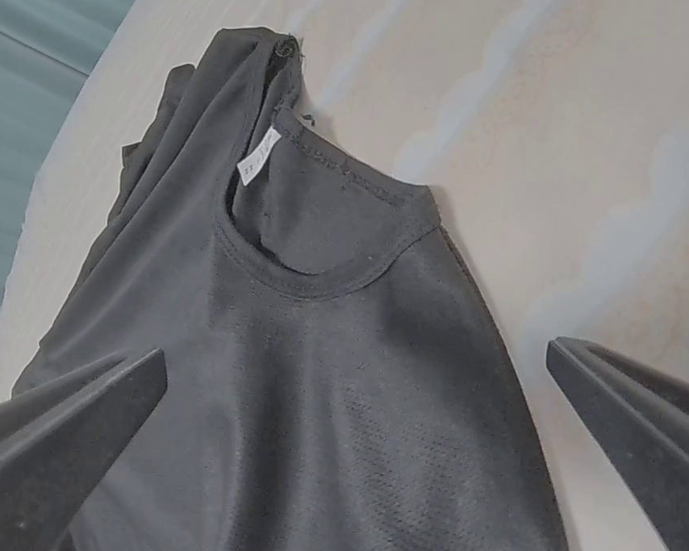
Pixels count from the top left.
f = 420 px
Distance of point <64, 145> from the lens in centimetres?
91.6
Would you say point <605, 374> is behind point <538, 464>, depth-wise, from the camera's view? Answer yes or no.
no
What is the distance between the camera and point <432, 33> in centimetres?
15.4
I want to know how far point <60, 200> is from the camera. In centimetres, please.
68.6
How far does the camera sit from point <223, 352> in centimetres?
18.5
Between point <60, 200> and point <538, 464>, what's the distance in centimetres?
83.8
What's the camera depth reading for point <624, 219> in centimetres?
9.9
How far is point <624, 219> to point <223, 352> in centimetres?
16.0
